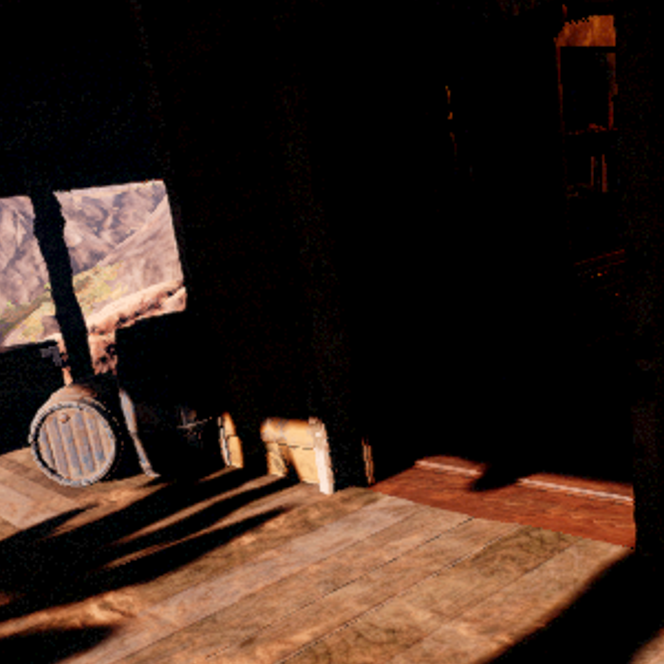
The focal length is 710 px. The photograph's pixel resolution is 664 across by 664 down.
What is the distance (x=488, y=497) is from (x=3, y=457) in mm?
4346

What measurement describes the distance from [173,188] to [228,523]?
2106mm

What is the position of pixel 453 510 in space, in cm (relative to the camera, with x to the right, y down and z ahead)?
(56, 85, 334)

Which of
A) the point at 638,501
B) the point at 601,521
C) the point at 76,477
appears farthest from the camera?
the point at 76,477

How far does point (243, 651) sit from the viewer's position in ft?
7.43

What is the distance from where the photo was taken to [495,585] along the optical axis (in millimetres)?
2531

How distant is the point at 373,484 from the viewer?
12.6 feet

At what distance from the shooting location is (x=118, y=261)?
2397 centimetres

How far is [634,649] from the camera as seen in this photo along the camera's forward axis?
2.07 meters

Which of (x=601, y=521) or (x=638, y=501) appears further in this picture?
(x=601, y=521)

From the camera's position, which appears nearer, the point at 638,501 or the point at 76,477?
the point at 638,501

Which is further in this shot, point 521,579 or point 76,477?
point 76,477

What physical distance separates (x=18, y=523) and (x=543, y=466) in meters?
2.99

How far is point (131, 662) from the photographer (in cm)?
226

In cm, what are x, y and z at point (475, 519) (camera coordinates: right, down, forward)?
(63, 85, 320)

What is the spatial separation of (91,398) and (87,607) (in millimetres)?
2068

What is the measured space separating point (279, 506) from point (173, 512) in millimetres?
633

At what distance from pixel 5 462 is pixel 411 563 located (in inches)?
166

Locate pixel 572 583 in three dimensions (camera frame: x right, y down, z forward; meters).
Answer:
(0.82, 0.88, 2.49)

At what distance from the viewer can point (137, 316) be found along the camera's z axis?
1225 cm

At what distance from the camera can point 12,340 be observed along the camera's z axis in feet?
65.2

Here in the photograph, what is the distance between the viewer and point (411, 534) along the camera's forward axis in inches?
122

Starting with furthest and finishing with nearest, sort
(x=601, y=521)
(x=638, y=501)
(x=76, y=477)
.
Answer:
(x=76, y=477)
(x=601, y=521)
(x=638, y=501)
